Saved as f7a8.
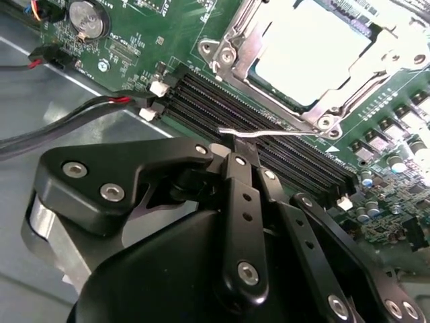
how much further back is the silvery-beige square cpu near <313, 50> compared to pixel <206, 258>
0.060 meters
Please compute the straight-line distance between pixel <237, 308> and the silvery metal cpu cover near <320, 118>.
0.125 meters
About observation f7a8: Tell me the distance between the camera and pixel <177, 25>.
0.146 meters
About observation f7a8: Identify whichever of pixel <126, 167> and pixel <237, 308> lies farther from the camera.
pixel <126, 167>
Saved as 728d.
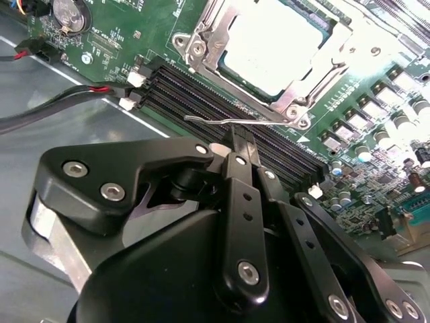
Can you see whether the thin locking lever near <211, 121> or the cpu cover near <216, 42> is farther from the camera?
the thin locking lever
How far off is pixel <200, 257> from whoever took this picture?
0.070 meters
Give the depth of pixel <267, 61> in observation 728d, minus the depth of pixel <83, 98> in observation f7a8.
-0.023 meters
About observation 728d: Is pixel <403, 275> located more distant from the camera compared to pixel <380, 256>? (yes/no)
no
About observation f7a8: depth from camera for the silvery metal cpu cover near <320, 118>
0.155 meters
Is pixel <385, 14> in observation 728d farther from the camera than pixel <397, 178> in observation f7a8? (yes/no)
no
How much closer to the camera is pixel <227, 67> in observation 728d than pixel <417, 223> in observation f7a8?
0.036 meters
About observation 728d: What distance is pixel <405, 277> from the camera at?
0.169 meters
